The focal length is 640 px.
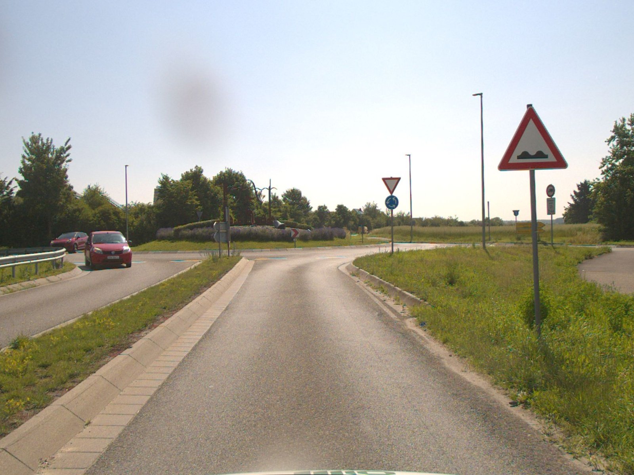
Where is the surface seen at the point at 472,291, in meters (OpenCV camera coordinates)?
(2.67, 0.89, 11.06)

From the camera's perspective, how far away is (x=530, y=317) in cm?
710

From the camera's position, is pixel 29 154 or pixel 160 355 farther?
pixel 29 154

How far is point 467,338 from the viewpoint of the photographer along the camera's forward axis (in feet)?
25.0

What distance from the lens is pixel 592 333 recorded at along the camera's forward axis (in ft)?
21.0

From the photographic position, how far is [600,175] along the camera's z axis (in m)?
63.4

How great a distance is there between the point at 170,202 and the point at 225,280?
197 ft

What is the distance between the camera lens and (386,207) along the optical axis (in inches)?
1104

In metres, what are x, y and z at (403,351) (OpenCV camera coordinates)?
(0.94, 1.18, 6.93)

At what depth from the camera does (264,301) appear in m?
11.9

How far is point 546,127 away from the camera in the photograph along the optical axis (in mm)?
7752

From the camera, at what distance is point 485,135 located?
8.07 meters

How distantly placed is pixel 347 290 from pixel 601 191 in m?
55.1

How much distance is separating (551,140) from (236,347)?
4418 mm

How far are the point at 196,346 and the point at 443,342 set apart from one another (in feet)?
9.38

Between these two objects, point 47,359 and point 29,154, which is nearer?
point 47,359

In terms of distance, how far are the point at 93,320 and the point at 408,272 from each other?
1037cm

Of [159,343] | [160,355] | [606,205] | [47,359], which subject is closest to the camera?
[47,359]

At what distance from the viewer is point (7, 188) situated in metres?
61.6

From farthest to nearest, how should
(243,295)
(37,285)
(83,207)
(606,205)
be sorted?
(83,207) > (606,205) > (37,285) > (243,295)

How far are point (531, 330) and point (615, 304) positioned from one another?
3.44m

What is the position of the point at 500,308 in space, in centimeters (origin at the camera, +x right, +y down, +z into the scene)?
(239, 88, 835)

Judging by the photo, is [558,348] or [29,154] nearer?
[558,348]
